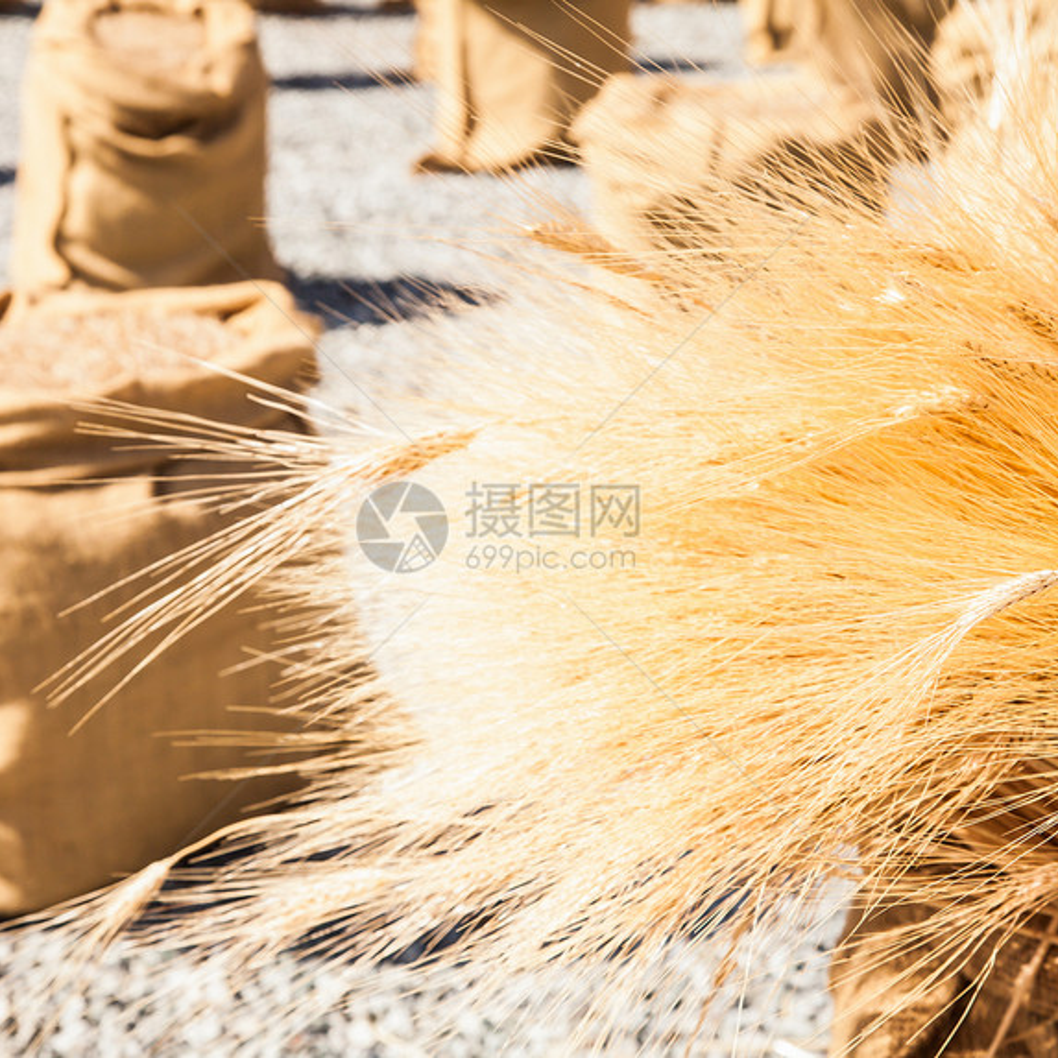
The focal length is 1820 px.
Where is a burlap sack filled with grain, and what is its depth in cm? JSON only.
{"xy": [12, 577], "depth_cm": 141.7}
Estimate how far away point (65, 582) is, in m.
1.43
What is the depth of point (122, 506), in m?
1.43
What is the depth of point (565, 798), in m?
0.82
